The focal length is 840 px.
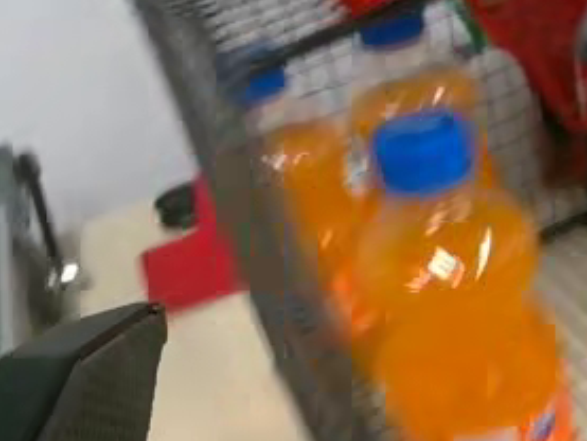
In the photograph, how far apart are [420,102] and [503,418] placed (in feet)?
0.47

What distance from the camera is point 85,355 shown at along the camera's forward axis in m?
0.08

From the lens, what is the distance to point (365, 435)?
184 mm

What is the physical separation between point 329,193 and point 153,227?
0.901 feet

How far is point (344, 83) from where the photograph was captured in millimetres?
364

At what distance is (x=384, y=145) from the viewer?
0.24 meters

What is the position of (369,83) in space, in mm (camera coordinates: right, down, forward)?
(33, -57, 355)

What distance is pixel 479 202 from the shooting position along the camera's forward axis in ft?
0.82

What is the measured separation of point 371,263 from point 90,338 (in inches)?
7.06

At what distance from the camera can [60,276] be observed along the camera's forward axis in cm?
56.1

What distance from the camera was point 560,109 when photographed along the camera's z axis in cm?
48.7

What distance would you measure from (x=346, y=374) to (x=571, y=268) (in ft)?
0.89

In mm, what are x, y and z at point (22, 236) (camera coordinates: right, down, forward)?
(-166, 10, 528)

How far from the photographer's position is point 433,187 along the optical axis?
0.778ft

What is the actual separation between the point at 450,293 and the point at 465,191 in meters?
0.03

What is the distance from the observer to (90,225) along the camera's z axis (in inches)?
25.12

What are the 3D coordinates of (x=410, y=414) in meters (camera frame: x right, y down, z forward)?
(0.039, 0.064, 0.273)

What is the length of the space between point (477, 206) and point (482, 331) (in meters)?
0.04
